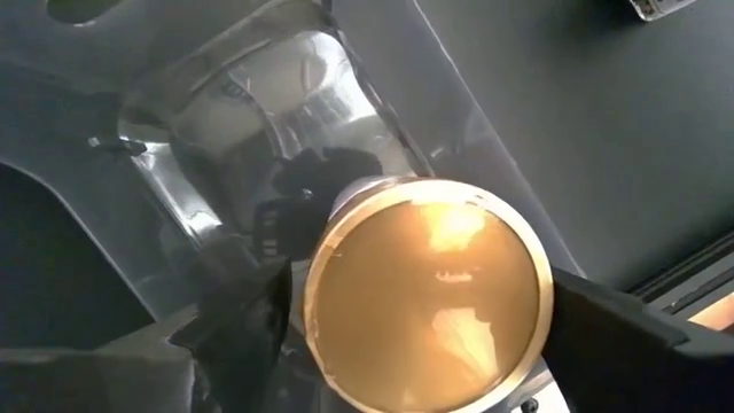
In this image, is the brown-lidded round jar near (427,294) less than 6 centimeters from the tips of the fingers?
Yes
